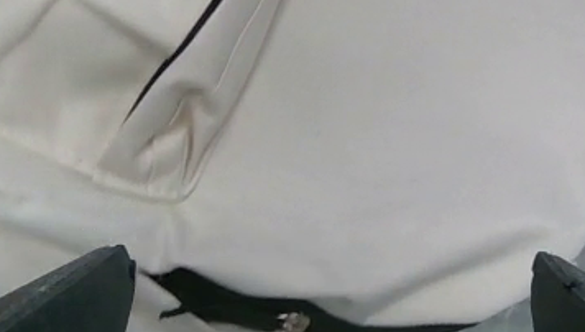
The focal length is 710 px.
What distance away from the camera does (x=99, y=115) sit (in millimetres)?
249

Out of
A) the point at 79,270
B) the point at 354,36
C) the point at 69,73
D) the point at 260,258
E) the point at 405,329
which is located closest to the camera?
the point at 79,270

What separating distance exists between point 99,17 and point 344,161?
11.0cm

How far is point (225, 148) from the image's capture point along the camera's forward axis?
0.285m

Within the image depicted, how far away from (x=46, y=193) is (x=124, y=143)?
0.030 metres

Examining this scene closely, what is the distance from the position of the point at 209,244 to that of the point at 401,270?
7.6cm

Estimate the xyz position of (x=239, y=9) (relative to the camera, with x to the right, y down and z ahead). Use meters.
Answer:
(-0.018, -0.055, 0.255)

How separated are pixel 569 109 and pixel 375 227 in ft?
0.344

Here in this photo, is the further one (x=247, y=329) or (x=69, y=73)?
(x=247, y=329)

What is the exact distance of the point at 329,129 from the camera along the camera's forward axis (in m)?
0.297

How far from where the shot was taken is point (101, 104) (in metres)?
0.248

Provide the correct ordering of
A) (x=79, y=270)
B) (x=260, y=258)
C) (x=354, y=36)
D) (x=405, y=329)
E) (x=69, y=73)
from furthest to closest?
(x=354, y=36)
(x=405, y=329)
(x=260, y=258)
(x=69, y=73)
(x=79, y=270)

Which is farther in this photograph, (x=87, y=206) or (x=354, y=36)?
(x=354, y=36)

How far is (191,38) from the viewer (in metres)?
0.243

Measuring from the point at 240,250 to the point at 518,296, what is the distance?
0.119 m

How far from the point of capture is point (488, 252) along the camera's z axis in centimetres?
28.6

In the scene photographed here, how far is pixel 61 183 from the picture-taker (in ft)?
0.820

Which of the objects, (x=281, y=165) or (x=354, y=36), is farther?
(x=354, y=36)

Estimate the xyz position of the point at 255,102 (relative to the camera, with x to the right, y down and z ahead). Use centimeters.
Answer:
(-1.4, -2.6, 29.2)

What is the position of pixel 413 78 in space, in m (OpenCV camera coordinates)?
(0.054, -0.039, 0.310)

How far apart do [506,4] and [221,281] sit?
0.179 metres

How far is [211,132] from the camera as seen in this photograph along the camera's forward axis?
0.270 metres

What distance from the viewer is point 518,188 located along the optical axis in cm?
29.2
